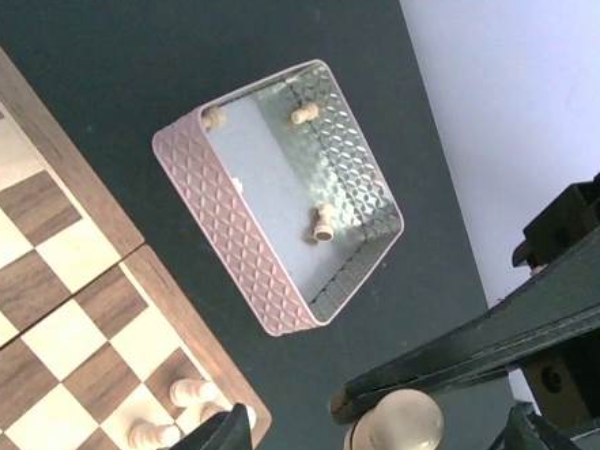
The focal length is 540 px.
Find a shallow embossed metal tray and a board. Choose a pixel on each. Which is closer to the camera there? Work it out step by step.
Shallow embossed metal tray: pixel (255, 174), depth ≈ 42.3 cm
Board: pixel (52, 405), depth ≈ 24.7 cm
Comparison: 24.7 < 42.3
Closer to the camera: board
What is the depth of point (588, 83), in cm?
68.9
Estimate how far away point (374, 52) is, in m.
0.648
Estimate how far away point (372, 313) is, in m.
0.519
